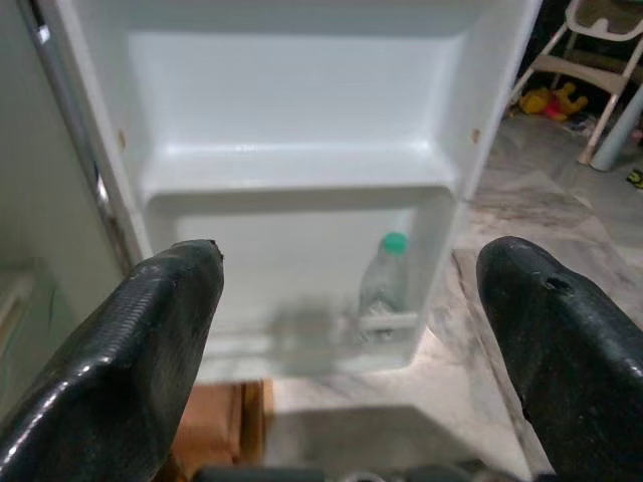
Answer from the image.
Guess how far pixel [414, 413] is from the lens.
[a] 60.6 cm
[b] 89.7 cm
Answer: [b]
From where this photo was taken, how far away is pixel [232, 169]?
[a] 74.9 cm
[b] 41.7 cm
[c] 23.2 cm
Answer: [b]
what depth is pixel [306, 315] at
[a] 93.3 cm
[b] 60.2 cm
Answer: [b]
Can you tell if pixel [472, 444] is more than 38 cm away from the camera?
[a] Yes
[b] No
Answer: [a]
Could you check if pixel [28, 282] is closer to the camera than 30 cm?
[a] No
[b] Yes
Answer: [a]
